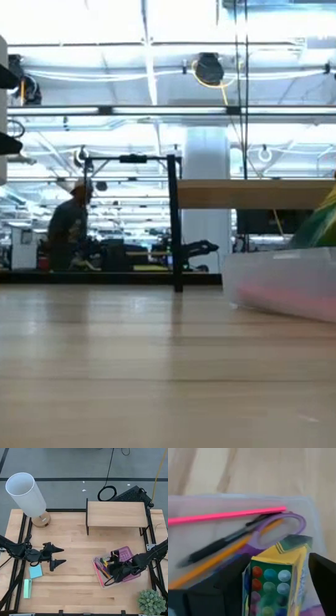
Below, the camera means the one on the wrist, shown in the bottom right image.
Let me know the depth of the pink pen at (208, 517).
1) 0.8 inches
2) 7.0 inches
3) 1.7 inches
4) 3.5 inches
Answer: 2) 7.0 inches
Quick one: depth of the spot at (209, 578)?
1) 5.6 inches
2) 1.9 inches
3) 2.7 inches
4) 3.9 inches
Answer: 3) 2.7 inches
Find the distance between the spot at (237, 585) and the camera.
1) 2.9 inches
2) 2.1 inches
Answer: 1) 2.9 inches
